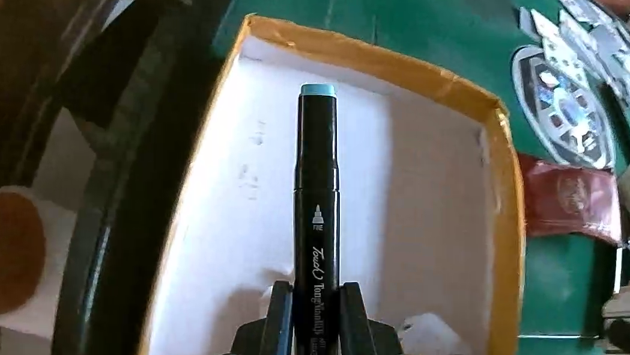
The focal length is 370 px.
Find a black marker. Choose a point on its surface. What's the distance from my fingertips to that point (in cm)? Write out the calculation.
Where the fingertips would meet: at (313, 304), depth ≈ 13.1 cm
Black marker: at (316, 170), depth ≈ 12.4 cm
Forward = object depth − fingertip depth = 12.4 − 13.1 = -0.7 cm
Right of the fingertips ≈ 0.1 cm
Down from the fingertips ≈ -4.7 cm
Straight-line distance = √(forward² + right² + down²) = √((-0.7)² + 0.1² + (-4.7)²) = 4.8 cm
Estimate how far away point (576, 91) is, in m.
0.384
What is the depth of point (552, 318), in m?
0.268
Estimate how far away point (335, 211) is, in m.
0.123
